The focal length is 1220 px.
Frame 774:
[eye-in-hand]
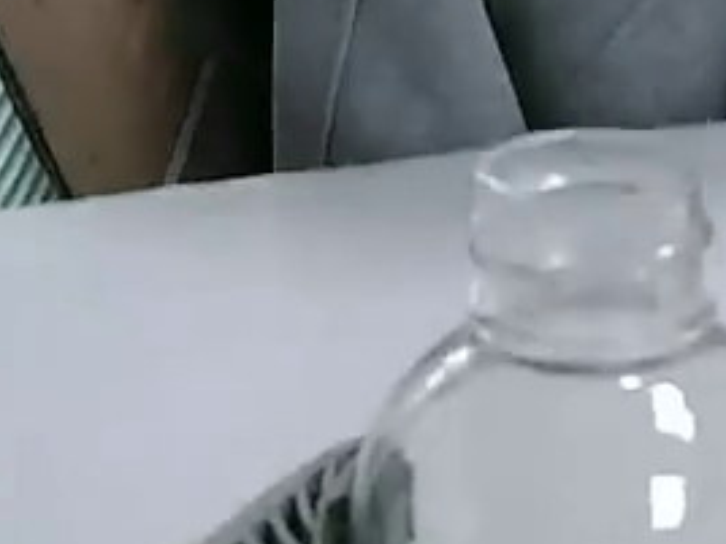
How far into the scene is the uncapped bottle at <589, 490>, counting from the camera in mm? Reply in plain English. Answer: In camera coordinates, the uncapped bottle at <589, 490> has a depth of 122 mm.
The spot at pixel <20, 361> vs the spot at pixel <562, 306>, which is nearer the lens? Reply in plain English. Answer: Of the spot at pixel <20, 361> and the spot at pixel <562, 306>, nearest the camera position is the spot at pixel <562, 306>.
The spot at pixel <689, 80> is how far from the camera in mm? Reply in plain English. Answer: Relative to the camera, the spot at pixel <689, 80> sits at a depth of 505 mm.
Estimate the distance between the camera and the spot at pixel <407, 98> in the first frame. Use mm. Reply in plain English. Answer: Relative to the camera, the spot at pixel <407, 98> in the first frame sits at a depth of 522 mm.
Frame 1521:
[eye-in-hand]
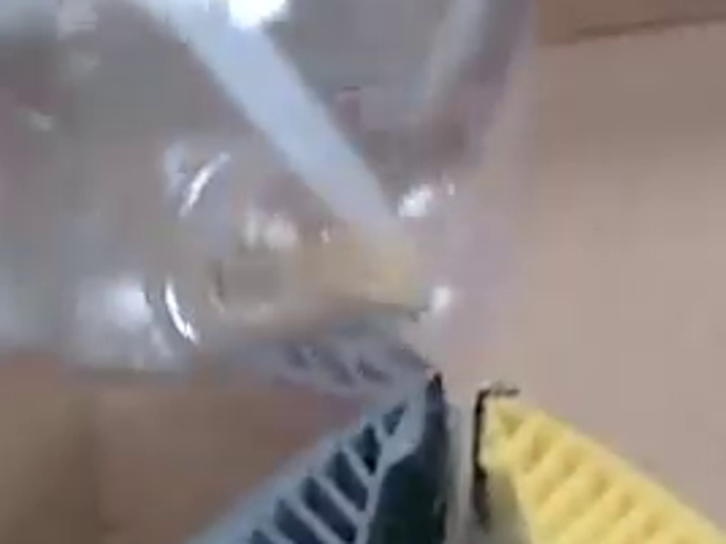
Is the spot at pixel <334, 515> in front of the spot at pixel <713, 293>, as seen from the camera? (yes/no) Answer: Yes.
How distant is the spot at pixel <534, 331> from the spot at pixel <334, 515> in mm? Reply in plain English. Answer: The 3D distance between the spot at pixel <334, 515> and the spot at pixel <534, 331> comes to 51 mm.
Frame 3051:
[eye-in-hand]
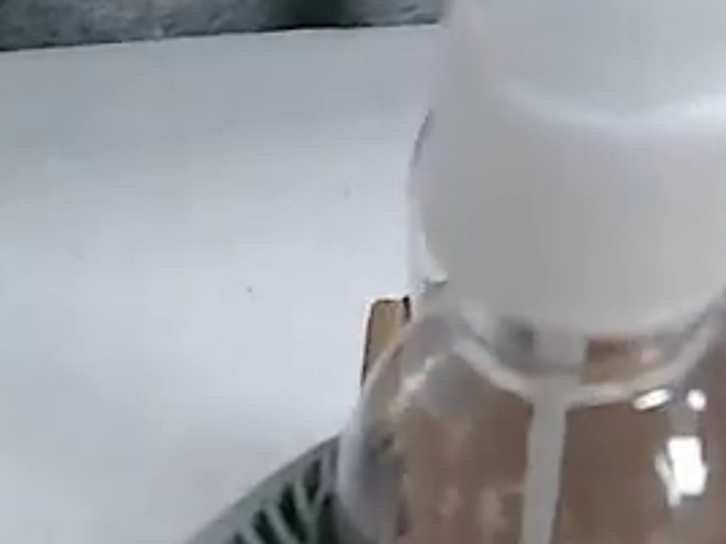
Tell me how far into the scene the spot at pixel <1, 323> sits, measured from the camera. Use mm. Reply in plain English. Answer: The z-distance from the camera to the spot at pixel <1, 323> is 293 mm.
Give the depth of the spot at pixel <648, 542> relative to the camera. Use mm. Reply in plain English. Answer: In camera coordinates, the spot at pixel <648, 542> has a depth of 94 mm.
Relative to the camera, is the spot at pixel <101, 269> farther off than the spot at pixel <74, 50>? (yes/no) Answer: No.
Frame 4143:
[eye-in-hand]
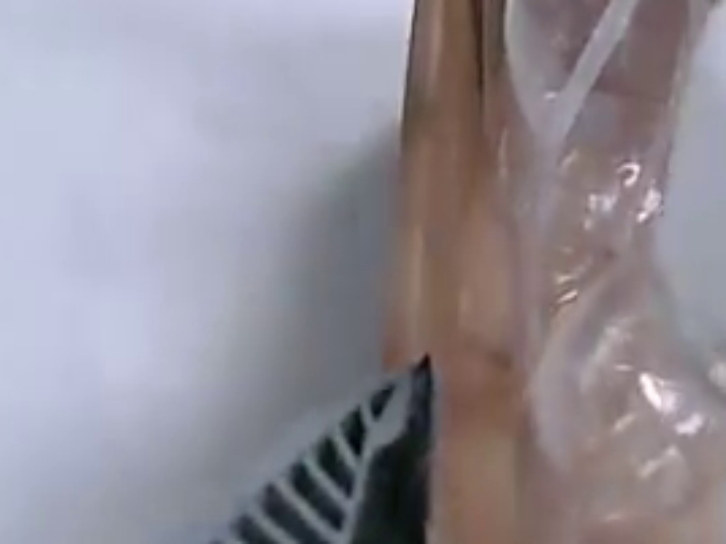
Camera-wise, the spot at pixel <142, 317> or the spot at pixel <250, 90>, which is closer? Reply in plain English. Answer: Looking at the spot at pixel <142, 317> and the spot at pixel <250, 90>, the camera sits closer to the spot at pixel <142, 317>.
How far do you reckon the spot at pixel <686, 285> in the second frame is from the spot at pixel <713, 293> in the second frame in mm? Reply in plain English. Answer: The vector from the spot at pixel <686, 285> in the second frame to the spot at pixel <713, 293> in the second frame has a length of 4 mm.
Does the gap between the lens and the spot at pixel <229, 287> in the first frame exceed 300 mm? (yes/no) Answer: Yes.
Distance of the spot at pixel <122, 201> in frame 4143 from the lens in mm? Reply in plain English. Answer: The spot at pixel <122, 201> in frame 4143 sits 285 mm from the camera.
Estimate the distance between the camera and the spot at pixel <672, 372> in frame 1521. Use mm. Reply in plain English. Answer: In camera coordinates, the spot at pixel <672, 372> in frame 1521 has a depth of 149 mm.
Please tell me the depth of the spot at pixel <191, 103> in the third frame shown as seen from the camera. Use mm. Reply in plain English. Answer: The spot at pixel <191, 103> in the third frame shown lies at roughly 361 mm from the camera.
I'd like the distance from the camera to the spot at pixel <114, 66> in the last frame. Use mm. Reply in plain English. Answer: The depth of the spot at pixel <114, 66> in the last frame is 314 mm.
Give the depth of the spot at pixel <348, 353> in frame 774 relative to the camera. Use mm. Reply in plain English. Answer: The camera is separated from the spot at pixel <348, 353> in frame 774 by 447 mm.
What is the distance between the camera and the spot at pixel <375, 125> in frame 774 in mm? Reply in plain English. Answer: Measured from the camera, the spot at pixel <375, 125> in frame 774 is 532 mm away.
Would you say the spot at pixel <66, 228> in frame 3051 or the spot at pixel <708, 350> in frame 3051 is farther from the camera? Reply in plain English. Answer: Between the spot at pixel <66, 228> in frame 3051 and the spot at pixel <708, 350> in frame 3051, the one lying at greater depth is the spot at pixel <66, 228> in frame 3051.
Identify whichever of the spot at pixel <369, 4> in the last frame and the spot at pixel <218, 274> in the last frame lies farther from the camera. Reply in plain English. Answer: Of the spot at pixel <369, 4> in the last frame and the spot at pixel <218, 274> in the last frame, the one farther from the camera is the spot at pixel <369, 4> in the last frame.
